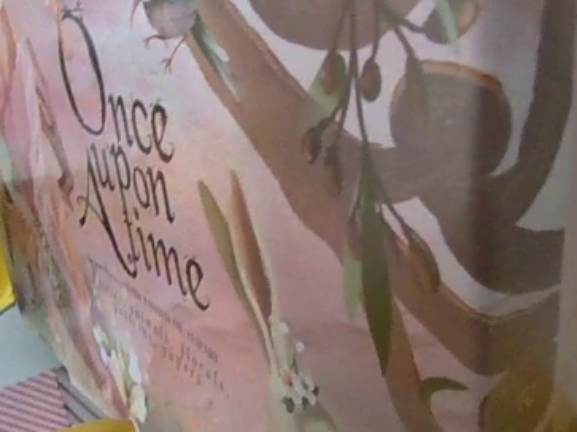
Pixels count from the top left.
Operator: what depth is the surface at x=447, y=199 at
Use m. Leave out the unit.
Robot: 0.066
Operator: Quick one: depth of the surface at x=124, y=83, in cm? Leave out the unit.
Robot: 12.2
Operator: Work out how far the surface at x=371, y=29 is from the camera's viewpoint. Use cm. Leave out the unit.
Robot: 6.8
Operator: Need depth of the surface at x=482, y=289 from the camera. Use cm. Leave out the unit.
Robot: 6.6
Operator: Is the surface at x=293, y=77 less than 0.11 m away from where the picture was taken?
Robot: Yes
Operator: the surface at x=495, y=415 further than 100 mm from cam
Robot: No
